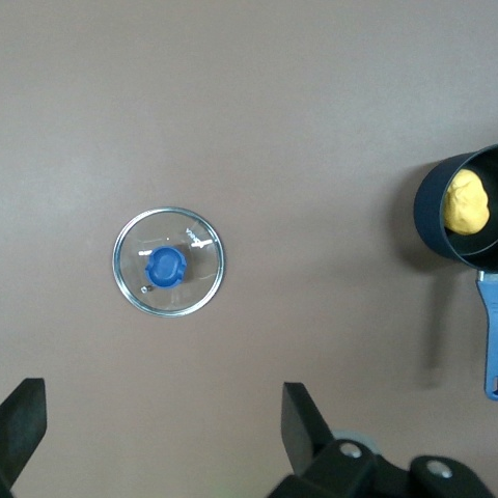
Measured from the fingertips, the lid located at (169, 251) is 420 mm away.
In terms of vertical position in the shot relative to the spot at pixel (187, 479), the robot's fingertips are further up.
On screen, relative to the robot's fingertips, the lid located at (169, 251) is higher.
